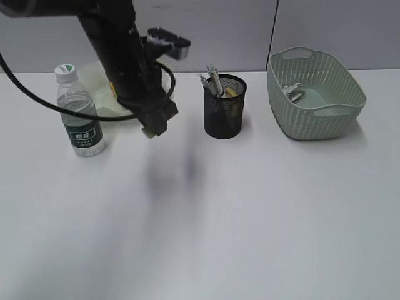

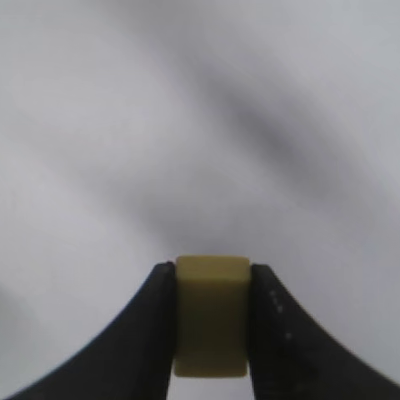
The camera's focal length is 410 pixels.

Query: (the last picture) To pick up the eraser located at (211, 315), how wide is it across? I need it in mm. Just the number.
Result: 18
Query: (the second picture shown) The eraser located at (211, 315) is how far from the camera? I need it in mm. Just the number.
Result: 109
